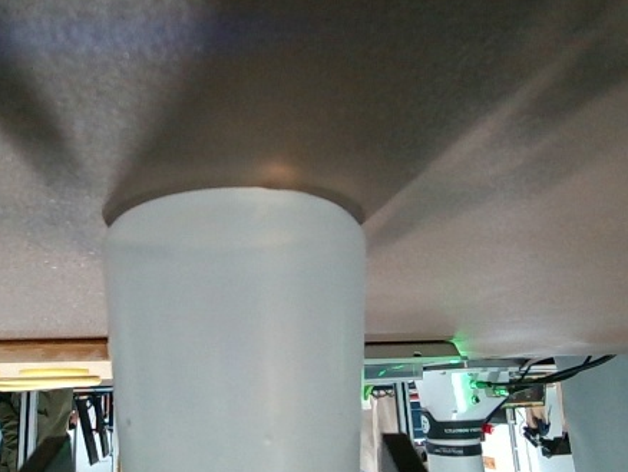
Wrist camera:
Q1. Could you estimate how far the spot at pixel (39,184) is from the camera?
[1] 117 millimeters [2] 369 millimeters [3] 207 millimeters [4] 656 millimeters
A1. 1

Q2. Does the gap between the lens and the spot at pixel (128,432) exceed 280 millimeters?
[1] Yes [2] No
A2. 2

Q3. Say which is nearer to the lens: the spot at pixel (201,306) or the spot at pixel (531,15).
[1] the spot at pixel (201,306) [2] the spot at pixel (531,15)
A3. 2

